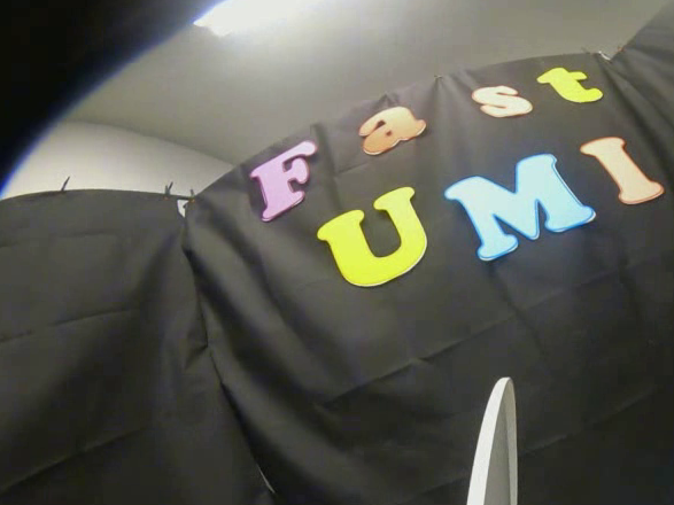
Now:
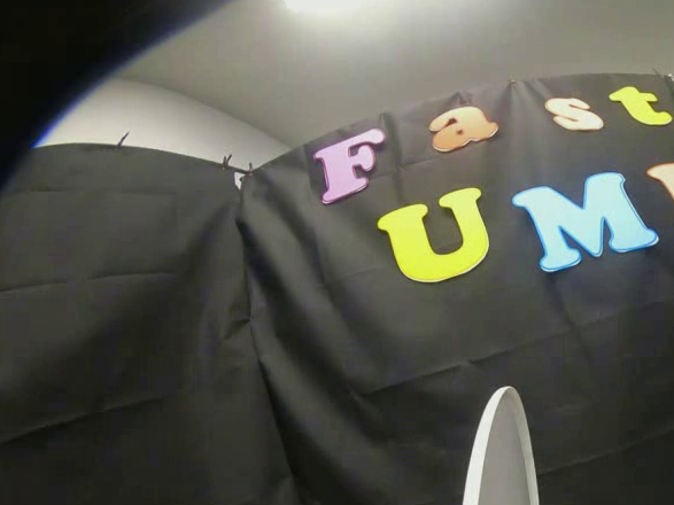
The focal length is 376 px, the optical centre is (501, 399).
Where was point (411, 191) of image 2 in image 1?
[347, 197]
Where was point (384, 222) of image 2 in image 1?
[323, 232]
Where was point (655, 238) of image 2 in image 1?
[592, 214]
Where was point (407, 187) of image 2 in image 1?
[342, 195]
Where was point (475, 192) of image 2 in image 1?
[409, 190]
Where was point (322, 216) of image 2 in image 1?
[263, 234]
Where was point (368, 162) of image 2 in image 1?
[302, 175]
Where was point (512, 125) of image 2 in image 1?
[440, 120]
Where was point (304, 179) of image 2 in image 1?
[244, 199]
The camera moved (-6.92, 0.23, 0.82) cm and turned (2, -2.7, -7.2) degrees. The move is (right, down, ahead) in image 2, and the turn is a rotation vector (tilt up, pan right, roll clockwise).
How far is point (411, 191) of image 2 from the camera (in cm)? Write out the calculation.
Match in image 1: (347, 197)
Lens distortion: too large to triangulate
Depth ≈ 95.5 cm
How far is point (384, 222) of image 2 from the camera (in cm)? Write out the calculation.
Match in image 1: (323, 232)
Lens distortion: too large to triangulate
Depth ≈ 96.0 cm
